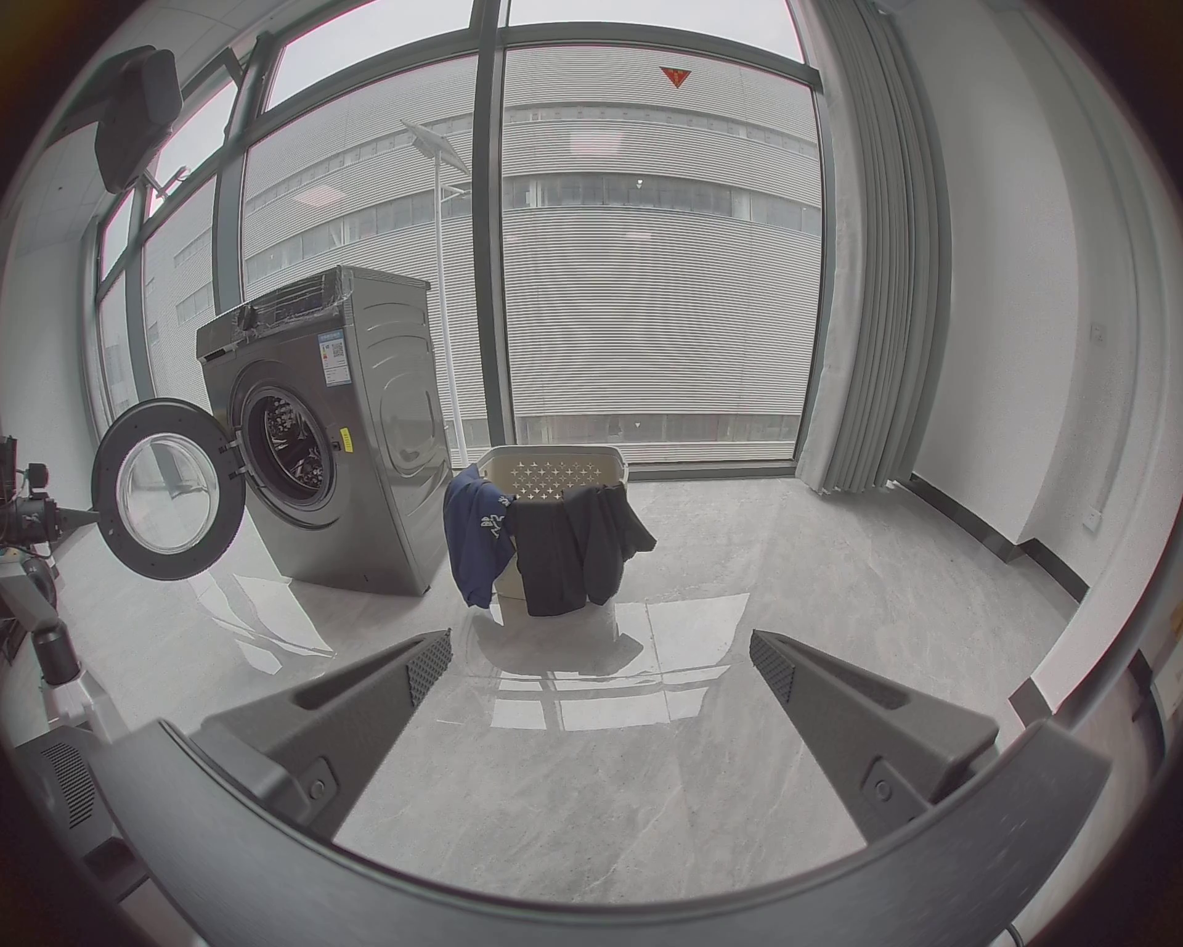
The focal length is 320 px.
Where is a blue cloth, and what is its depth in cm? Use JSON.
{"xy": [474, 504], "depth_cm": 64.7}
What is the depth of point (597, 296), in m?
1.188
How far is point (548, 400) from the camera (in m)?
1.366
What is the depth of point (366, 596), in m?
0.795
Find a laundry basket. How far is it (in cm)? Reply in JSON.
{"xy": [540, 471], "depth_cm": 91.3}
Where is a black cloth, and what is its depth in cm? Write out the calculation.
Position in the image: (577, 544)
Edge pixels: (518, 561), (651, 534)
Apparent size = sqrt((651 - 518)**2 + (561 - 534)**2) = 136 px
True size ~ 30.1 cm
Distance = focal length * true size / apparent size = 320 * 30.1 / 136 = 70.8 cm
